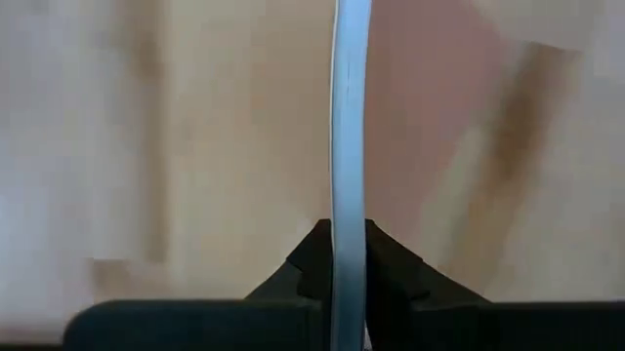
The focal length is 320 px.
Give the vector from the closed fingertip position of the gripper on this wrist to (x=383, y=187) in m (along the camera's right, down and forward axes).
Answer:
(0.032, -0.014, 0.084)

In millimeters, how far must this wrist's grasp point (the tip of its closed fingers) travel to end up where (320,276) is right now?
44

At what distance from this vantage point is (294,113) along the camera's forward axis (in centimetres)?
16.9

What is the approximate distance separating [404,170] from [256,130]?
9.1 cm

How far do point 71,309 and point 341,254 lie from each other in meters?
0.213

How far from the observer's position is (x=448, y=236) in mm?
216

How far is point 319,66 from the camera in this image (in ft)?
0.532

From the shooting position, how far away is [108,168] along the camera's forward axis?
0.555ft

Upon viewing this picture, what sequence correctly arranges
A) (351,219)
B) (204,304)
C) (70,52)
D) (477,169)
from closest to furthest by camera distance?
(204,304) < (351,219) < (70,52) < (477,169)

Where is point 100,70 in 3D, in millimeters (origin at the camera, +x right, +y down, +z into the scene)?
(-104, -53, 151)

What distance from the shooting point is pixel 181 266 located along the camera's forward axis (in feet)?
0.649

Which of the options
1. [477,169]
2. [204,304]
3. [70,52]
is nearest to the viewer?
[204,304]

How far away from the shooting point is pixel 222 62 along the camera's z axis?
156 millimetres

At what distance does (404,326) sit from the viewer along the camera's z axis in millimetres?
59

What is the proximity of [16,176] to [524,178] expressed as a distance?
0.300 meters

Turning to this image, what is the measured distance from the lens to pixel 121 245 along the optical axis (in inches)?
7.38

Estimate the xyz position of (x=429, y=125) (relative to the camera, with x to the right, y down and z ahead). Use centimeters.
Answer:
(6.6, -3.1, 18.2)

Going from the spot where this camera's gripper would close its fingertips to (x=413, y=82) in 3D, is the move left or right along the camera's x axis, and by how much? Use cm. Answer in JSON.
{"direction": "right", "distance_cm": 4.3}

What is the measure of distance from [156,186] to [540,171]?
239 millimetres

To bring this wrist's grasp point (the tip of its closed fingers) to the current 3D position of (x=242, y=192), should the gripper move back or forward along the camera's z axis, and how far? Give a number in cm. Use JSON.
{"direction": "forward", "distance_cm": 7.4}

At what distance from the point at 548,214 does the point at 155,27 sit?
0.876 feet

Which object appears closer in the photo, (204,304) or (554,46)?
(204,304)

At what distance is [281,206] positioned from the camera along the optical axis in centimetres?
19.0

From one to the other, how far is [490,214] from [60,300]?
28.7 cm

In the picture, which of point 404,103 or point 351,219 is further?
point 404,103

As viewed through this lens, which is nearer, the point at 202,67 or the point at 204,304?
the point at 204,304

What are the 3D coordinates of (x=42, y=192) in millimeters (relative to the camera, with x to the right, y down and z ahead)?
(-148, 7, 170)
